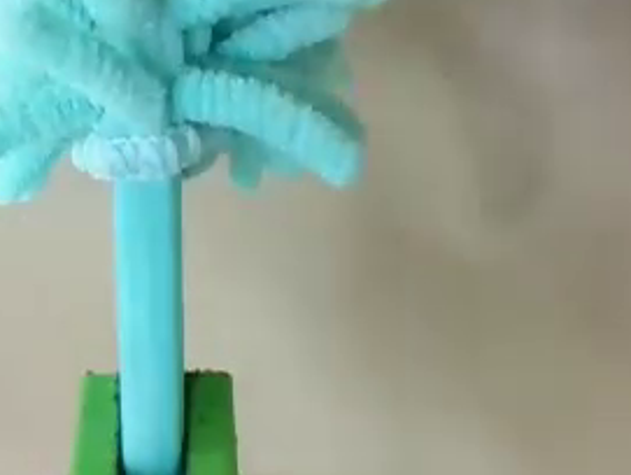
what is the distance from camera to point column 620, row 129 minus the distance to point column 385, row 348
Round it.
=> -4 centimetres.
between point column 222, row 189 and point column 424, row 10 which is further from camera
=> Point column 222, row 189.
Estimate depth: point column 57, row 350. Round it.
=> 30 centimetres.
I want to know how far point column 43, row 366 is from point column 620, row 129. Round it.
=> 22 centimetres.
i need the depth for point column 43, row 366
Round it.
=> 31 centimetres.
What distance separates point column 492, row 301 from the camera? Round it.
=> 25 centimetres.
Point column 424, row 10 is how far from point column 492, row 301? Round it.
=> 9 centimetres.
